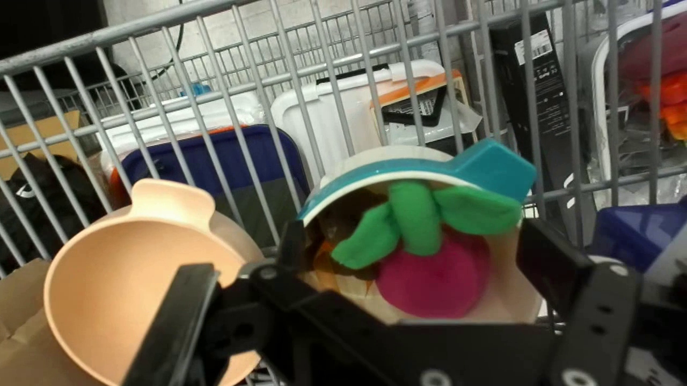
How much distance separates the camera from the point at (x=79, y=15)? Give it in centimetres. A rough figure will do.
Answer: around 77 cm
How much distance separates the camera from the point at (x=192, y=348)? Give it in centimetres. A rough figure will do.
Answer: around 9 cm
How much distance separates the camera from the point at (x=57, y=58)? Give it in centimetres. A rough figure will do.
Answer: around 22 cm
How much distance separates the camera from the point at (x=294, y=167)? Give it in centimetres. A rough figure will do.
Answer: around 63 cm
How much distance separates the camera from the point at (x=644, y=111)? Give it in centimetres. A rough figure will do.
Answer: around 62 cm
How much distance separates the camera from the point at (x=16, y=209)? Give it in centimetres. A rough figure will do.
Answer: around 26 cm
